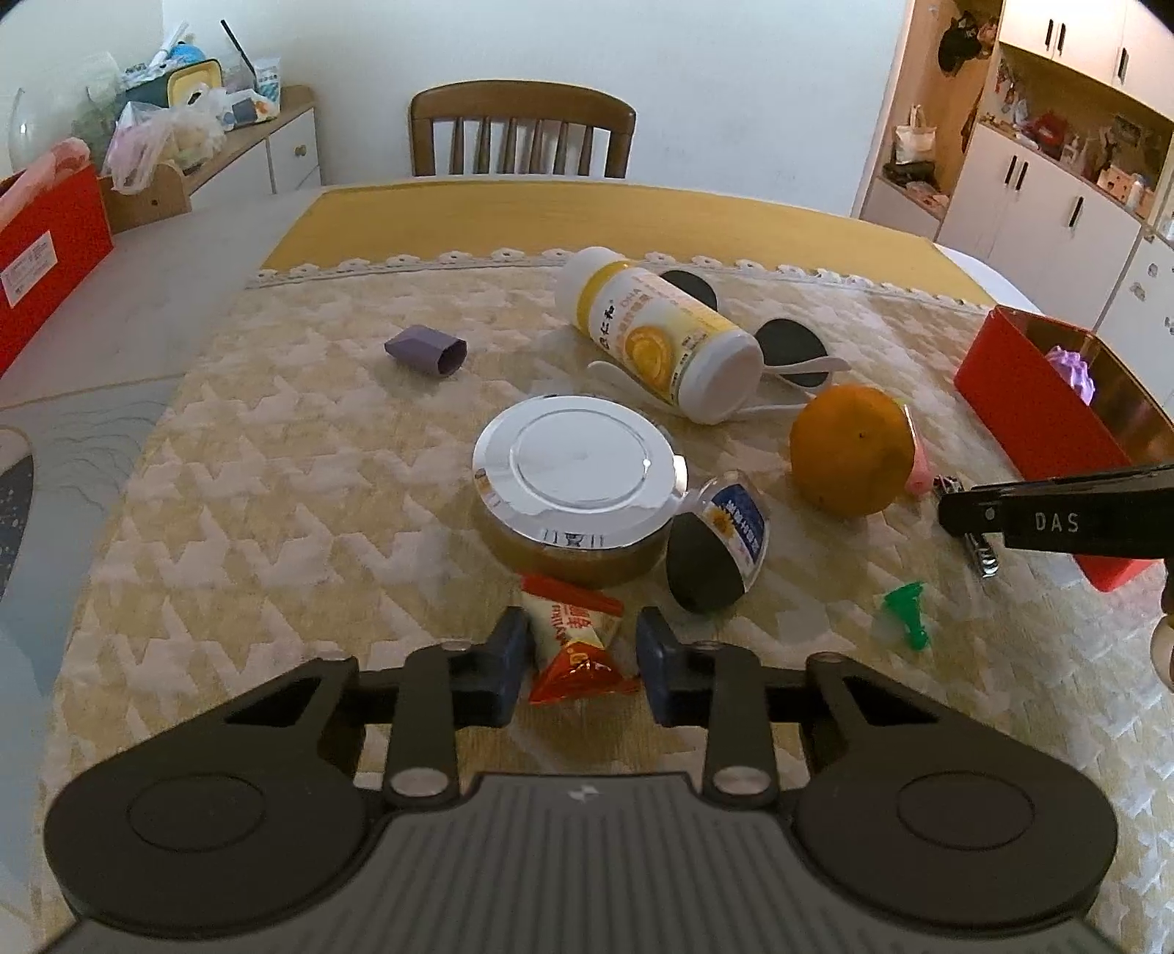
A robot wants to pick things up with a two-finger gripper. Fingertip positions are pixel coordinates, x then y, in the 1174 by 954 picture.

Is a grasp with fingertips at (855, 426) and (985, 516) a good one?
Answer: No

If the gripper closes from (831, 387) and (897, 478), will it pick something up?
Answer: No

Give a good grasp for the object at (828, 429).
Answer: [[768, 422], [916, 518]]

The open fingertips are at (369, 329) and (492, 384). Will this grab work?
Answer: Yes

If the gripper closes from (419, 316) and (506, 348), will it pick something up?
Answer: No

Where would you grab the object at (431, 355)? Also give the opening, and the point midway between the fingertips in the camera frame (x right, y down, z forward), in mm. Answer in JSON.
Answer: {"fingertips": [[381, 336], [475, 376]], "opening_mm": 62, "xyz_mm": [-75, -64, 251]}

